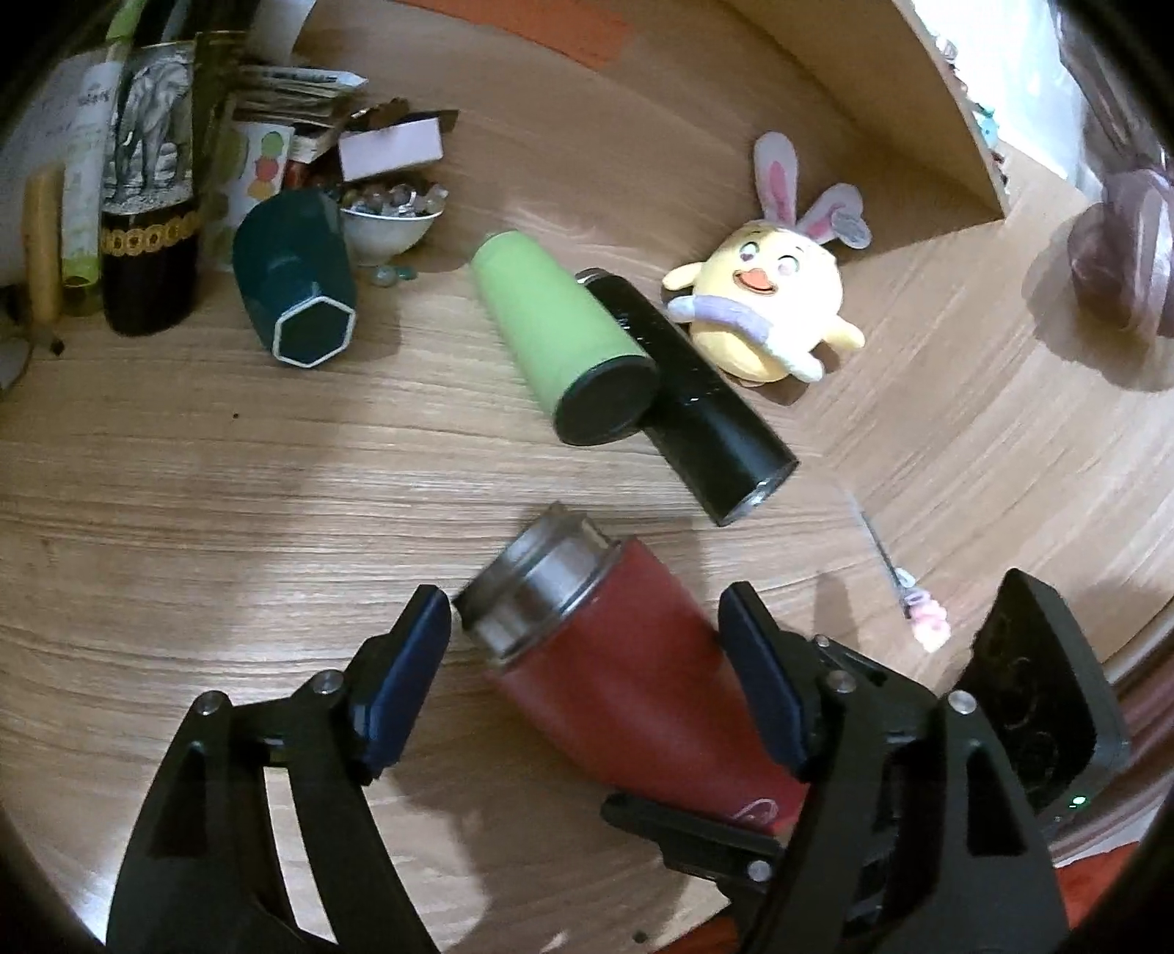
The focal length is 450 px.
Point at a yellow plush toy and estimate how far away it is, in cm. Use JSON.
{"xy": [771, 309], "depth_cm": 38.0}
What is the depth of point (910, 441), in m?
0.367
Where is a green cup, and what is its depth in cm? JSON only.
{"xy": [566, 346], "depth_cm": 22.8}
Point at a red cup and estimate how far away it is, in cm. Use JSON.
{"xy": [631, 675], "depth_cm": 10.4}
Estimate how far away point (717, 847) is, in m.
0.089
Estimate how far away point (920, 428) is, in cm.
35.7
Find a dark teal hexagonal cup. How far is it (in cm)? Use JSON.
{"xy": [301, 294], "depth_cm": 16.3}
